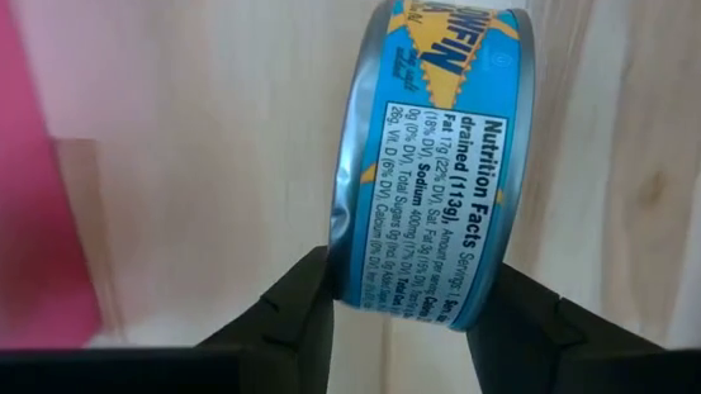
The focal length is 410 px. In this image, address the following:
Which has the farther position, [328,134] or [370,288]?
[328,134]

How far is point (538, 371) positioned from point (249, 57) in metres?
0.168

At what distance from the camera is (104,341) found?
23.0 cm

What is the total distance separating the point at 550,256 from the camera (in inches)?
7.72

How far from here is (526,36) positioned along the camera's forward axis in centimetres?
8.1

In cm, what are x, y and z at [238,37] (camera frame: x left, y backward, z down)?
(4.9, -18.2, -7.1)

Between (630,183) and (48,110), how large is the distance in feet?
0.905

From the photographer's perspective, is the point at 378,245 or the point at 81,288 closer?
the point at 378,245

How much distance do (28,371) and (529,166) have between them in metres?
0.188

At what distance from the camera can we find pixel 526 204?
7.50 inches

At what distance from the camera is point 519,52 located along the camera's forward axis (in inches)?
3.06

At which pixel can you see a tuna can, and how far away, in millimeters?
(430, 166), 75 millimeters

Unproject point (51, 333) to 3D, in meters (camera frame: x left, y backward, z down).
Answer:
(0.137, -0.192, 0.063)

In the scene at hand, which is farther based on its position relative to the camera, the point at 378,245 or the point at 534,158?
the point at 534,158

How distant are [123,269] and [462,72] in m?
0.208

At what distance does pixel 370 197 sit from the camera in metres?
0.078

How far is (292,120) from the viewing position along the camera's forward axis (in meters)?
0.190

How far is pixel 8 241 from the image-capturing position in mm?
173
